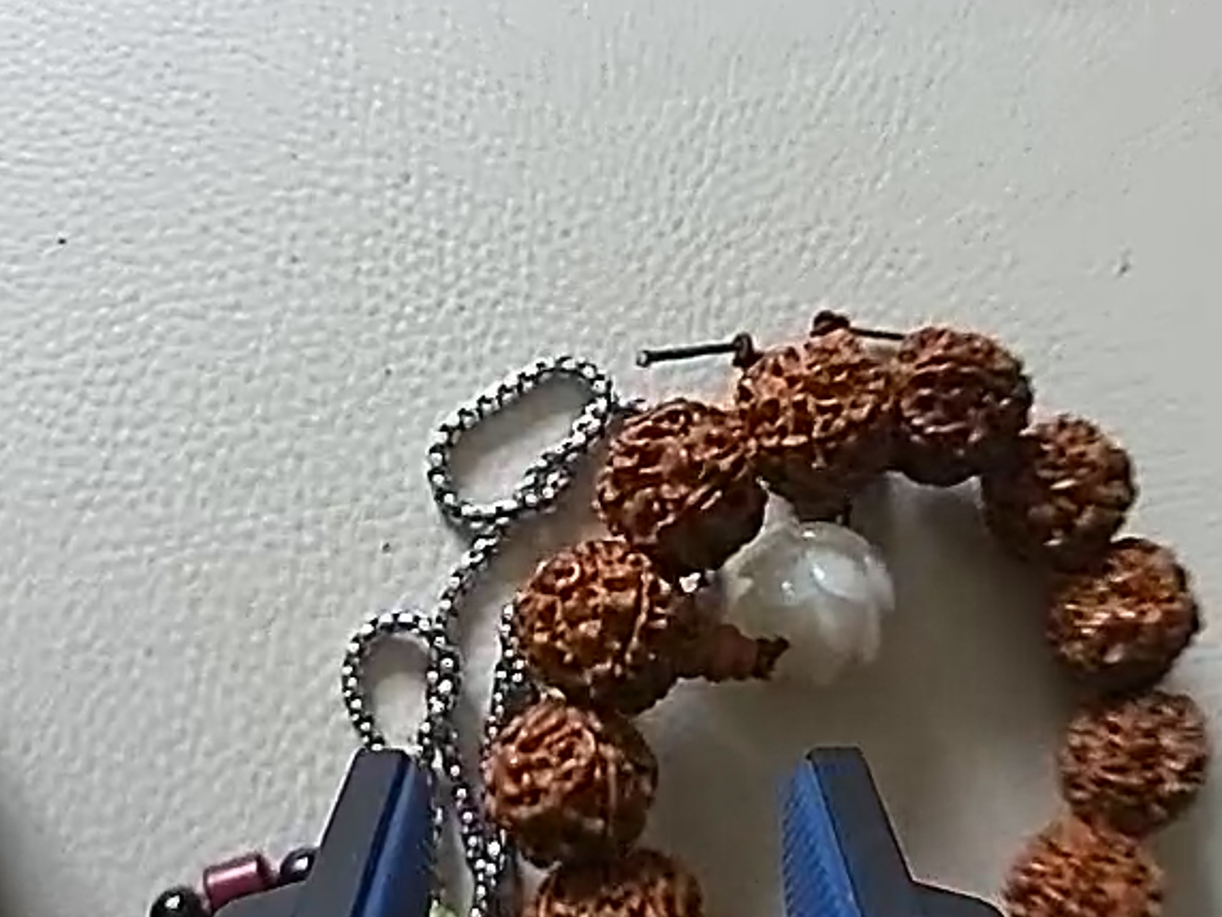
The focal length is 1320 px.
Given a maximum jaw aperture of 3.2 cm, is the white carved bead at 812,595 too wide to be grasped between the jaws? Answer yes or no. no
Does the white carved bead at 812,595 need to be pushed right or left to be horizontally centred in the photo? left
